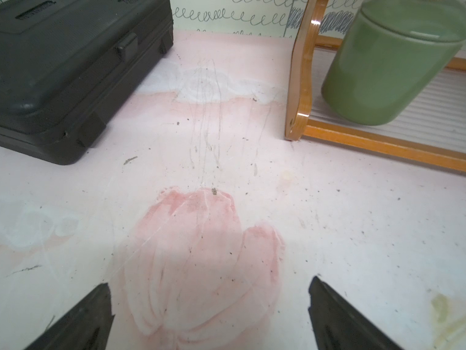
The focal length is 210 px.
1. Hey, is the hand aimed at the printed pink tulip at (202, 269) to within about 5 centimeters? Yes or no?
yes
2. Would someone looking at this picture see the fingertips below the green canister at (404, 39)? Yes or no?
yes
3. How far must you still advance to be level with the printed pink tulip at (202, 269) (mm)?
37 millimeters
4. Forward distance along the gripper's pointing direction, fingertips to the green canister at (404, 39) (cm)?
10.2 centimeters
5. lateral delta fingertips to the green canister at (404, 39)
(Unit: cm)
right by 13.0 centimeters
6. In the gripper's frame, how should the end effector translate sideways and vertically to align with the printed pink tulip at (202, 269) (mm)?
left by 6 millimeters / down by 27 millimeters
